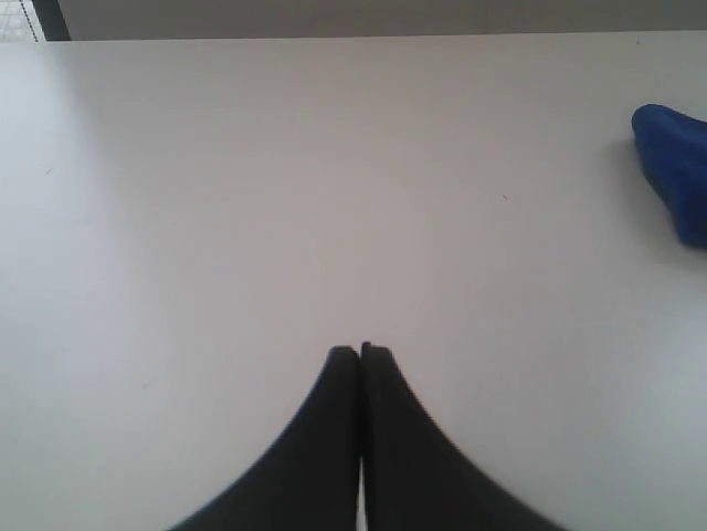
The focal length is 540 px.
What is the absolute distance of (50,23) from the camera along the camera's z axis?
0.69 meters

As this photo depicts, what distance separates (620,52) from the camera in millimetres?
635

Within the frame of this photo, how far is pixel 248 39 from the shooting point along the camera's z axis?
65.6cm

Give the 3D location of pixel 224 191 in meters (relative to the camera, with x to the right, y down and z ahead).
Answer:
(-0.095, -0.036, 0.406)

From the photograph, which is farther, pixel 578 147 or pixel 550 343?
pixel 578 147

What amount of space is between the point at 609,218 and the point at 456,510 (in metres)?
0.37

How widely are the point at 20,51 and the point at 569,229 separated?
0.60 m

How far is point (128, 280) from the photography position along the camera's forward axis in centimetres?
33.0

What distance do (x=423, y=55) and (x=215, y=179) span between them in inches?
12.62

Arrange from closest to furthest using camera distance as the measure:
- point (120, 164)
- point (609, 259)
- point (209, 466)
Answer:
1. point (209, 466)
2. point (609, 259)
3. point (120, 164)

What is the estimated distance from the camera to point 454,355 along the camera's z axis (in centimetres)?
28.8

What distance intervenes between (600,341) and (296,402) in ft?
0.55

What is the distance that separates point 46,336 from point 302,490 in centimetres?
27.8

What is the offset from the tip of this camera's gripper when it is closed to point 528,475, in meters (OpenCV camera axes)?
(0.075, 0.069, 0.118)

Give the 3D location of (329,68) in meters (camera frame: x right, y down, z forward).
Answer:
(-0.024, -0.188, 0.594)

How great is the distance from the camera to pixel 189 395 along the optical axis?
10.50 inches

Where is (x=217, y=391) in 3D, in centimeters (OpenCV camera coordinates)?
(-6.6, 7.4, 26.9)

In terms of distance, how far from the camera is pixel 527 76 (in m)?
0.58

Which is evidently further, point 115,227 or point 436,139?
point 436,139

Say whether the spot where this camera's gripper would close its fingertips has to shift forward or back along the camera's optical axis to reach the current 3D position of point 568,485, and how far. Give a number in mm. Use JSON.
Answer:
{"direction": "forward", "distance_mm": 115}

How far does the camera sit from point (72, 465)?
0.24m

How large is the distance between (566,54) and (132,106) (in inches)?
18.63

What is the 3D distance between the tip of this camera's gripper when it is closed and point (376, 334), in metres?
0.18

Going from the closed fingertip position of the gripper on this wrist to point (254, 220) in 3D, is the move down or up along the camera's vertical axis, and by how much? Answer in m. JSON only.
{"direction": "up", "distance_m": 0.046}

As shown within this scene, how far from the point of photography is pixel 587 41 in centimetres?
66.4

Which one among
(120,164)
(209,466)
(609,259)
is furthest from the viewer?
(120,164)

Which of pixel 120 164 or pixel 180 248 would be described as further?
pixel 120 164
